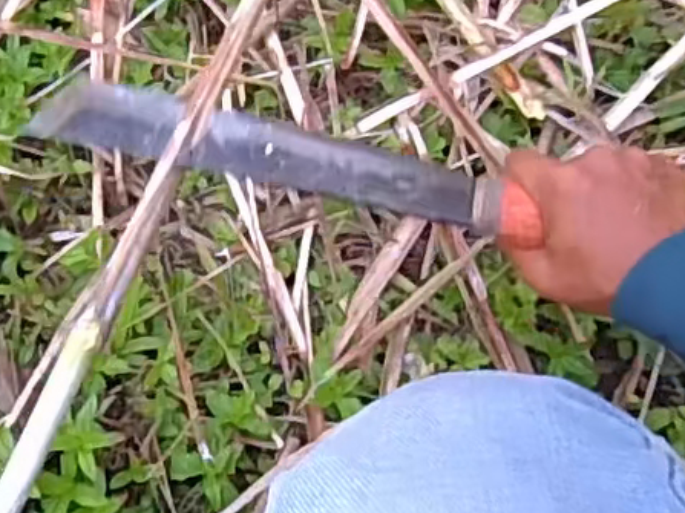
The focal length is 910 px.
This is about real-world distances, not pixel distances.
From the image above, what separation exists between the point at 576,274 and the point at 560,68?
23.3 centimetres

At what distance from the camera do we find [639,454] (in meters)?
0.25

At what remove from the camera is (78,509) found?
58.4 cm

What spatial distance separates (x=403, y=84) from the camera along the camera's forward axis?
707 mm

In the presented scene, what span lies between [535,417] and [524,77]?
46.2 centimetres

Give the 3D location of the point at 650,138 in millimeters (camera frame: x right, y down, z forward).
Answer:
(229, -90, 676)

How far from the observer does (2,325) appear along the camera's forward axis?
66.1cm

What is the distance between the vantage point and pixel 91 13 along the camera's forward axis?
0.71 meters

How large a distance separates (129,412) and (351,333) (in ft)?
0.53

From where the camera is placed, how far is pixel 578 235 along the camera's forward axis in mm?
472

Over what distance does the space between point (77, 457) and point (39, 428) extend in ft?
0.55

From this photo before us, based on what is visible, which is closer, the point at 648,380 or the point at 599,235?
the point at 599,235

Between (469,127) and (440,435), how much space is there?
1.403 ft

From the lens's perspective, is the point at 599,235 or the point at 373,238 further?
the point at 373,238

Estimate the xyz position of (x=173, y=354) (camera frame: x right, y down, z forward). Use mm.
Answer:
(-114, 64, 622)

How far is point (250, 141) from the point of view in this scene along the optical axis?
494 mm

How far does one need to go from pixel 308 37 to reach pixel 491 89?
5.88 inches

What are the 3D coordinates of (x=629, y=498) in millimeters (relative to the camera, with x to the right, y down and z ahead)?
(71, 59, 234)

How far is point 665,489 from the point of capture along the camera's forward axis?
241 mm

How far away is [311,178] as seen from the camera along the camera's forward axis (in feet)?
1.61

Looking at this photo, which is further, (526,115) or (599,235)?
(526,115)
